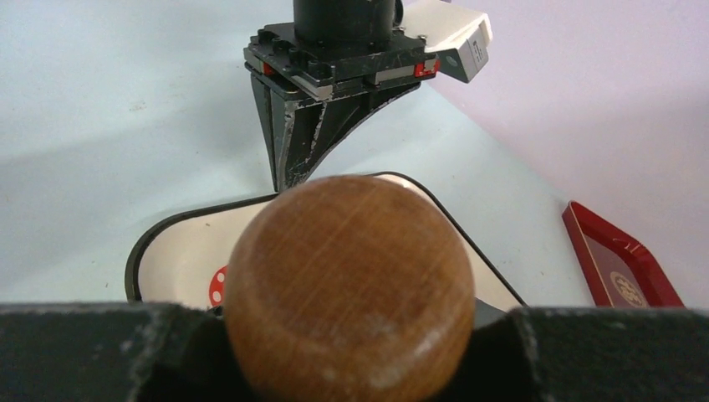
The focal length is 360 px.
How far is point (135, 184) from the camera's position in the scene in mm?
226

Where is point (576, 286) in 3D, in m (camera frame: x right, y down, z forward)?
(0.250, 0.095, 0.406)

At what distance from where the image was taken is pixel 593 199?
0.568m

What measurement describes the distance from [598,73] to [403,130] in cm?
29.4

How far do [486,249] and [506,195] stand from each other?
0.137 meters

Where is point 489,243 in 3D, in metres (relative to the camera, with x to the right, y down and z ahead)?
(0.139, 0.043, 0.378)

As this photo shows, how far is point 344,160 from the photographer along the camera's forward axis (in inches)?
13.89

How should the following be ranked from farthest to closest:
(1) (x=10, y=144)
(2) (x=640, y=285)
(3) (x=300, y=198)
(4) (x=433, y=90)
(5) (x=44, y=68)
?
1. (4) (x=433, y=90)
2. (2) (x=640, y=285)
3. (5) (x=44, y=68)
4. (1) (x=10, y=144)
5. (3) (x=300, y=198)

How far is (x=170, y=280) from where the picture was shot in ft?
0.636

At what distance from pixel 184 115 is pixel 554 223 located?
46.8cm

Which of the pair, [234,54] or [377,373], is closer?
[377,373]

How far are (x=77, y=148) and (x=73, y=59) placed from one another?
0.321ft

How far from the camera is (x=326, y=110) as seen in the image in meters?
0.219

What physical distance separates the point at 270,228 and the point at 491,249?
0.344 meters

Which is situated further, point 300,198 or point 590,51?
point 590,51

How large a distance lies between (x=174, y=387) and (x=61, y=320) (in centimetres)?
1.4

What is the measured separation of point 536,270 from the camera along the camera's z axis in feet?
1.268

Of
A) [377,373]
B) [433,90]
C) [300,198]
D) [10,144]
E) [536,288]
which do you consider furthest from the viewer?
[433,90]

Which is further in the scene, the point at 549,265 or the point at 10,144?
the point at 549,265

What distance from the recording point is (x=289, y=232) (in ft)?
0.218

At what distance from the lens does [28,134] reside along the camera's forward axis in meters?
0.213

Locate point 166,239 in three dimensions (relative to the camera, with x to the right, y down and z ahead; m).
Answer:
(-0.112, 0.021, 0.209)

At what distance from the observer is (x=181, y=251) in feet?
0.682
